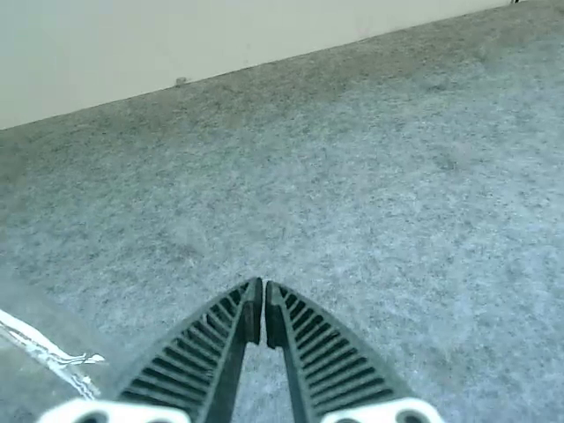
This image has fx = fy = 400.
Compute the depth of the surface at column 261, row 182 in camera coordinates.
Maybe 29 centimetres.

In three-dimensional space, how far apart are the surface at column 177, row 366 and the surface at column 261, row 182?
My estimate is 21 centimetres.

Which object, the surface at column 381, row 147 or the surface at column 177, row 366, has more distance to the camera?
I think the surface at column 381, row 147.

